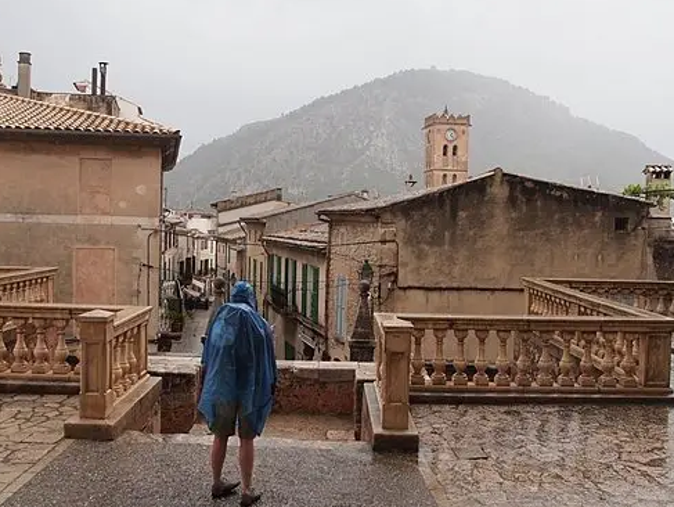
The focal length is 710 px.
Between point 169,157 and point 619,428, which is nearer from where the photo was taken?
point 619,428

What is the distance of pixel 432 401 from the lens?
25.4ft

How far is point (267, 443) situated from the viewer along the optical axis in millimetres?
6441

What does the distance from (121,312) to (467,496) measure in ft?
13.3

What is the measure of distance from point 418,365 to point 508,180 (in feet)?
35.8

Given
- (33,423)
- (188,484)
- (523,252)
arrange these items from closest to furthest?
(188,484)
(33,423)
(523,252)

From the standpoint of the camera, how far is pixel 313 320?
2451cm

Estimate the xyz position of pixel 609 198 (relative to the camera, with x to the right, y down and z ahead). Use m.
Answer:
(6.98, -1.40, 18.02)

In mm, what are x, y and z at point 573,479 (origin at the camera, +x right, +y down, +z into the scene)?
(1861, 1779, 5565)

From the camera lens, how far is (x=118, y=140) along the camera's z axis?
1901cm

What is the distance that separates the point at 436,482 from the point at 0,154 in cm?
1717

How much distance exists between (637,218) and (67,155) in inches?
599

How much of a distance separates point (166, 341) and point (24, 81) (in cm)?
1432

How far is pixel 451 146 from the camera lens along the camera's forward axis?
212 feet

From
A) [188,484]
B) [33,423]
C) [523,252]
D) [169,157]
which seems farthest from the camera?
[169,157]

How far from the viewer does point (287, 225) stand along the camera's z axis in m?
34.3

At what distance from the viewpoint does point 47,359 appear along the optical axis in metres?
7.89

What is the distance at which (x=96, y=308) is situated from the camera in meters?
7.55

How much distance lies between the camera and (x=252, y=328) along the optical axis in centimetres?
516

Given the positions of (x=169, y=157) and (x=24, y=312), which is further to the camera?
(x=169, y=157)

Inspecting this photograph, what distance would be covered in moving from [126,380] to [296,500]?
284cm

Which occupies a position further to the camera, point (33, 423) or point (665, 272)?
point (665, 272)

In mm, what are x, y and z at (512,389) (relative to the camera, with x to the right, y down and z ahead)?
(1928, 1495, 7752)
